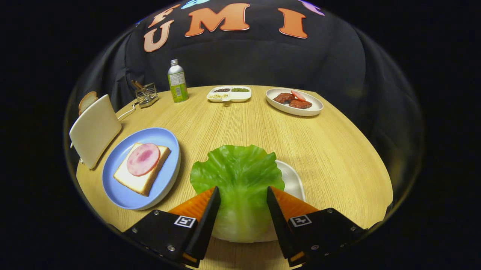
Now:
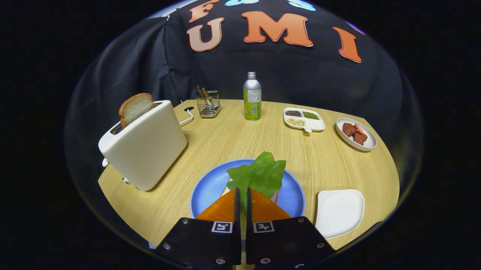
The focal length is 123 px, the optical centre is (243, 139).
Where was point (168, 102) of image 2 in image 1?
[108, 94]
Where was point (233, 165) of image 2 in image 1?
[137, 136]
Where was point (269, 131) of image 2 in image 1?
[188, 107]
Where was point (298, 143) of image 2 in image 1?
[213, 113]
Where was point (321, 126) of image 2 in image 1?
[246, 97]
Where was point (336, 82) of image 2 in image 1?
[276, 58]
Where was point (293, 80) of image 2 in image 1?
[229, 62]
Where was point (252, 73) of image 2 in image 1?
[174, 60]
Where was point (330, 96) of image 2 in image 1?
[271, 73]
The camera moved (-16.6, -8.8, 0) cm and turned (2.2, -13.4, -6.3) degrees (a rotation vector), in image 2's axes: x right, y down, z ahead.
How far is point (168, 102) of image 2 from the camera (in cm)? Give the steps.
Same point in image 1: (108, 94)
Lens distortion: too large to triangulate
Depth ≈ 24.3 cm
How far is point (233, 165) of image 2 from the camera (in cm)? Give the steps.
Same point in image 1: (137, 136)
Lens distortion: too large to triangulate
Depth ≈ 25.6 cm
